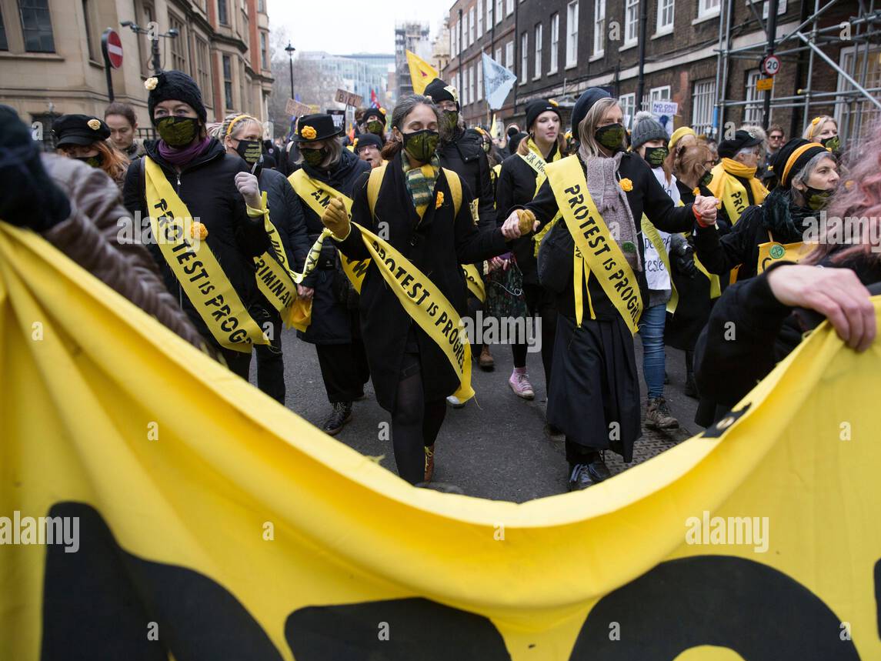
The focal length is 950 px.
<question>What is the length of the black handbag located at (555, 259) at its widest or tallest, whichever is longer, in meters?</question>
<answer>0.32</answer>
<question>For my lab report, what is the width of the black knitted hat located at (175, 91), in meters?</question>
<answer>0.24</answer>
